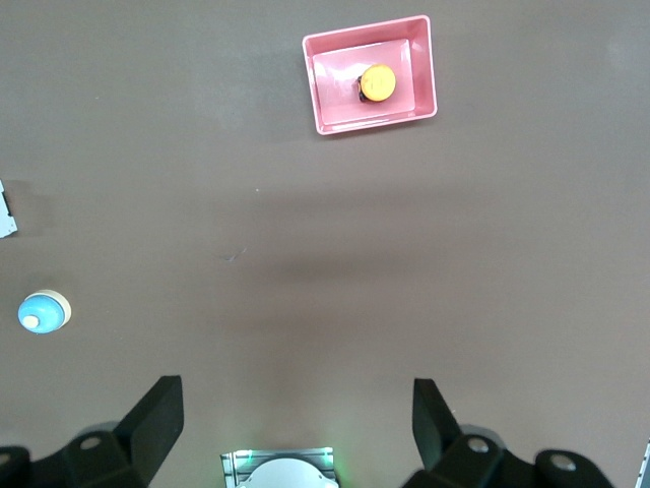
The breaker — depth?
The breaker is at a depth of 21.4 inches.
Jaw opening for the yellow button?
Edge to edge, the yellow button spans 1.6 inches.
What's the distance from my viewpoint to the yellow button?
In camera coordinates, the yellow button has a depth of 17.4 inches.
